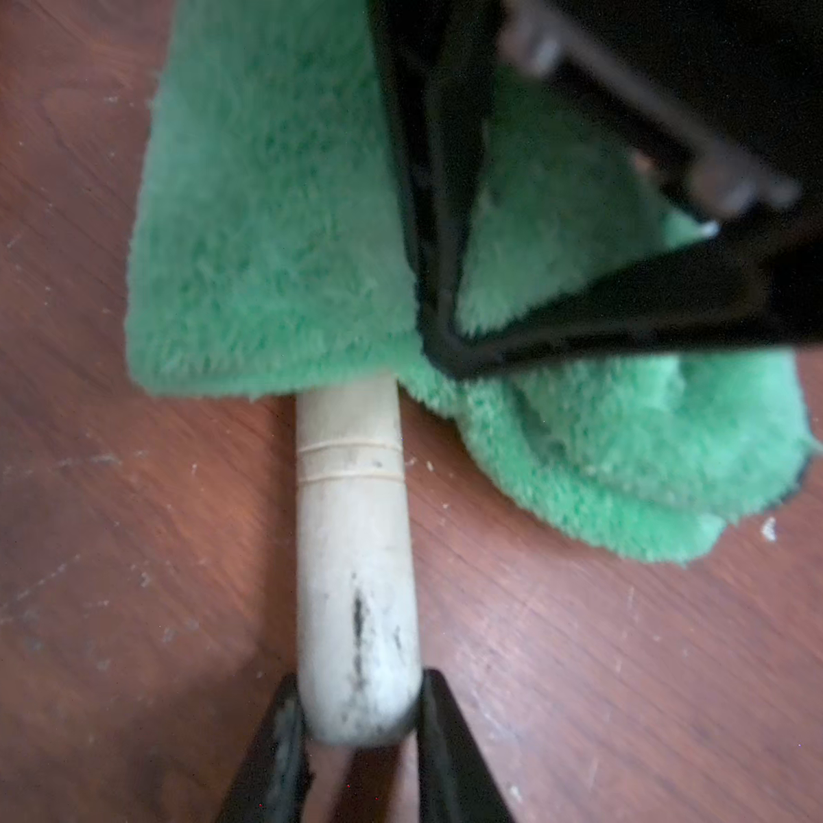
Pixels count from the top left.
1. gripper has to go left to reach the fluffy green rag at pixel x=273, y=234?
yes
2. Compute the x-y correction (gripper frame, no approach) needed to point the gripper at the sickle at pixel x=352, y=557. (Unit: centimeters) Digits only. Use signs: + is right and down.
(-0.2, -2.8)
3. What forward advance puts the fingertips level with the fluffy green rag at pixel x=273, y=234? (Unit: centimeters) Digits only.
2.2
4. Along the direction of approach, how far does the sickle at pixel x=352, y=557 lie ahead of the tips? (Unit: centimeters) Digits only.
0.5
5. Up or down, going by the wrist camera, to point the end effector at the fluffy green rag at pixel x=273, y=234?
up
